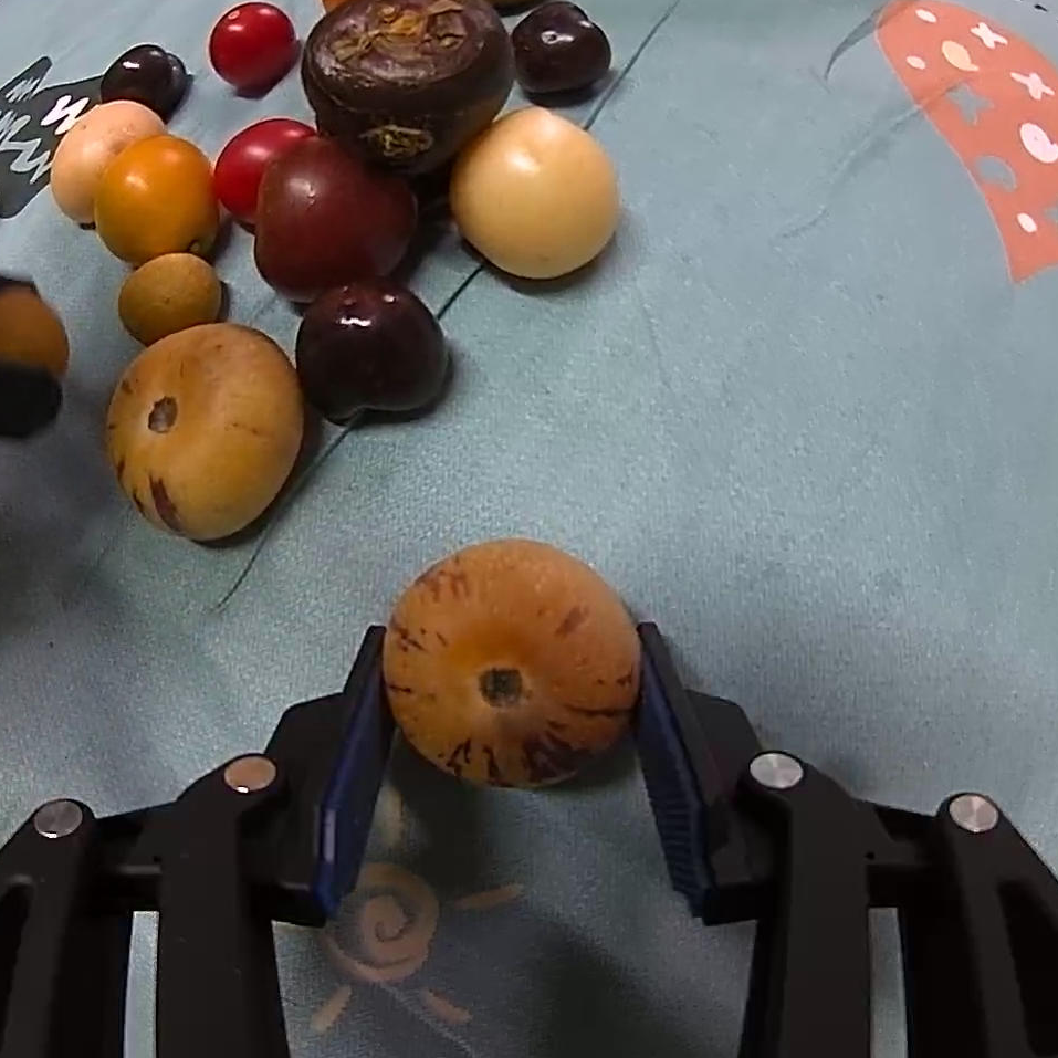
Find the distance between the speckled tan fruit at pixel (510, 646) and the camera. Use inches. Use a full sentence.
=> The estimated depth of the speckled tan fruit at pixel (510, 646) from the camera is 3.8 in.
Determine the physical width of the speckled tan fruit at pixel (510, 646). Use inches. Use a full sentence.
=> Measured across, the speckled tan fruit at pixel (510, 646) comes to 1.6 in.
